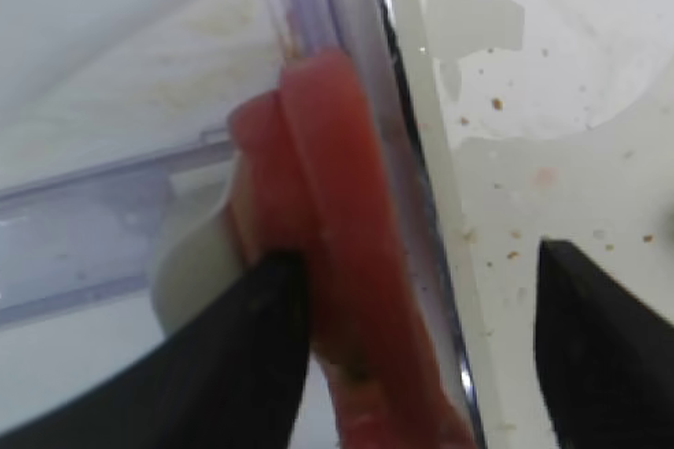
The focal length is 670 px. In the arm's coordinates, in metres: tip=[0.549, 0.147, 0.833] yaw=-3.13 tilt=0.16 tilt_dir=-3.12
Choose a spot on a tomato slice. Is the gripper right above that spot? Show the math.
Tomato slice: at (313, 193)
Going straight down, the gripper lands at: (424, 290)
Offset right in the image ≈ -0.019 m
Offset up in the image ≈ 0.023 m
Image right, in the arm's axes = (cos(yaw), sin(yaw)) = (cos(-3.13), sin(-3.13)) = (-1.000, -0.012)
Image up, in the arm's axes = (-sin(yaw), cos(yaw)) = (0.012, -1.000)
Move = offset right · image right + offset up · image up = -0.019 · (-1.000, -0.012) + 0.023 · (0.012, -1.000) = (0.019, -0.023) m
Target = tip + move = (0.549, 0.147) + (0.019, -0.023) = (0.568, 0.124) m
Length of the move = √(0.019² + (-0.023)²) = 0.030 m
Lined up (within 0.02 m)? 0.030 ≥ 0.02, so no
